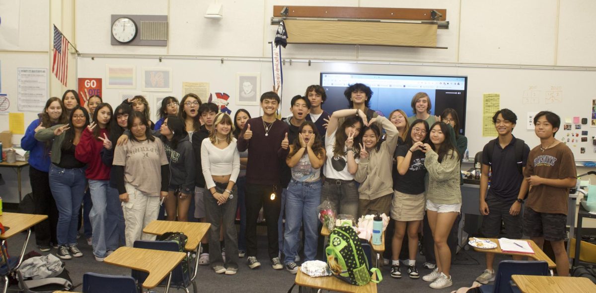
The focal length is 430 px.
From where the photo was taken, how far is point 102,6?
590 cm

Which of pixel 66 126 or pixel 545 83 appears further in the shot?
pixel 545 83

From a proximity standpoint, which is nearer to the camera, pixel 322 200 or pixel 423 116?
pixel 322 200

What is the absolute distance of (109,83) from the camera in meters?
5.93

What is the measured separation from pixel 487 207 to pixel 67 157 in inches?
155

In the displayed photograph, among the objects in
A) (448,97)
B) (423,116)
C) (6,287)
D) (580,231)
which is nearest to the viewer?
(6,287)

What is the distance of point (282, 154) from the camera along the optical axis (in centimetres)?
390

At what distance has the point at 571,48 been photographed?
569cm

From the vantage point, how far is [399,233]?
3.96m

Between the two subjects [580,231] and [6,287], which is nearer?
[6,287]

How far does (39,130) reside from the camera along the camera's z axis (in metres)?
4.15

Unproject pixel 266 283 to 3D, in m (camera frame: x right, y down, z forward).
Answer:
(-0.27, 1.19, 3.76)

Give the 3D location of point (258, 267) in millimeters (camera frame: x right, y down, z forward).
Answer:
(-375, 1147, 4117)

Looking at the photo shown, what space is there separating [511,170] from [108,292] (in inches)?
132

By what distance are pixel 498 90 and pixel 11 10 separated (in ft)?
21.9

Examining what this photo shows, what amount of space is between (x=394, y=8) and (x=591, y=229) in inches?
134

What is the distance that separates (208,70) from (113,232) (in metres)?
2.52

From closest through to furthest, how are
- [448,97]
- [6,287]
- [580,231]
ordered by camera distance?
[6,287] → [580,231] → [448,97]

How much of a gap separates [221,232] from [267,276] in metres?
0.77

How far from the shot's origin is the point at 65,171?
4109mm

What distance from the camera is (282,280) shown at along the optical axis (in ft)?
12.6

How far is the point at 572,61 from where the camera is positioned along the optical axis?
5695mm

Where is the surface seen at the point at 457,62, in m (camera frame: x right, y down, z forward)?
(2.10, -1.11, 5.73)
